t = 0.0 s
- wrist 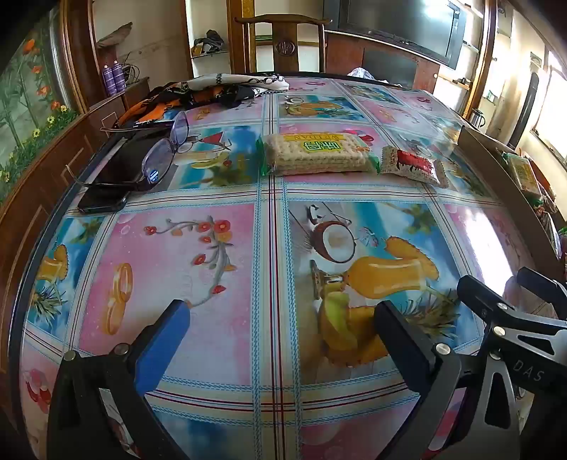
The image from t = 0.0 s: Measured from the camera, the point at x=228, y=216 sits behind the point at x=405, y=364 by 0.089 m.
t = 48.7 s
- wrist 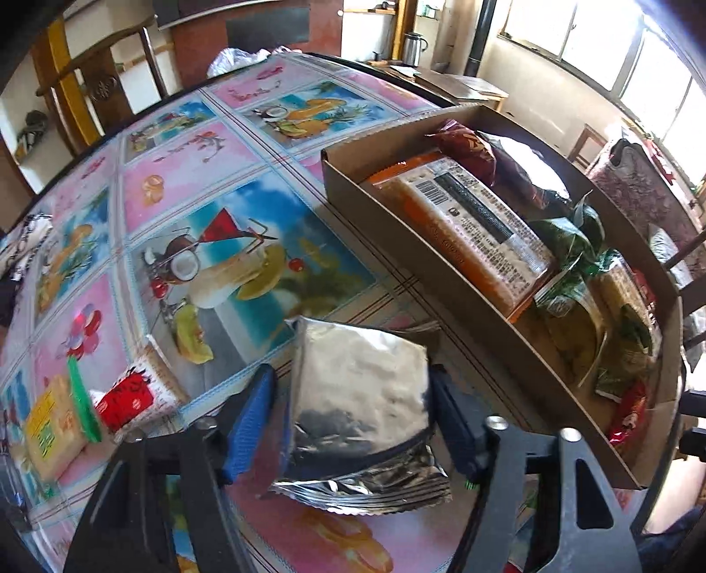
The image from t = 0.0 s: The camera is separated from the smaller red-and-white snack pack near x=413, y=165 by 0.171 m.
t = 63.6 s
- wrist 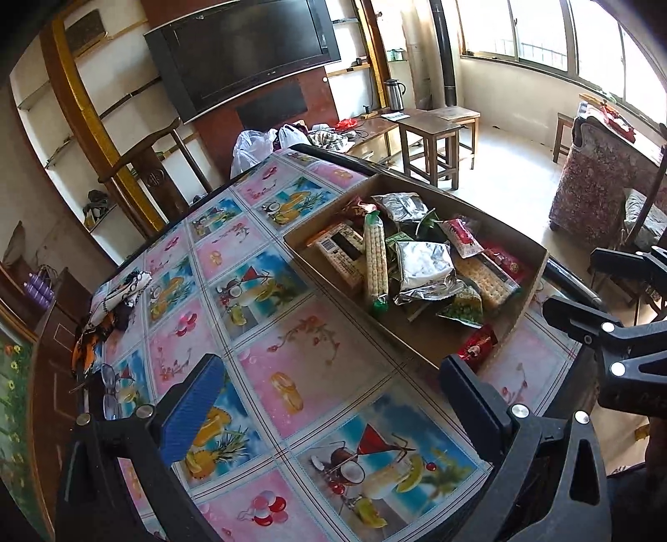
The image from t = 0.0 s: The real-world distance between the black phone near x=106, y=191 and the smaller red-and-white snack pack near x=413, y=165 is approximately 0.301 m.
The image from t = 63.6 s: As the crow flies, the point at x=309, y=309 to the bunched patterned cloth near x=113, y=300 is 0.444 m.
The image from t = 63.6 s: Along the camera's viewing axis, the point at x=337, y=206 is 0.383 m out.
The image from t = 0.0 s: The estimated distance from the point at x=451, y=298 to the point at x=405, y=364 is 0.082 m.
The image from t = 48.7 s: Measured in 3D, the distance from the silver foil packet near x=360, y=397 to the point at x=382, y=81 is 0.377 m.
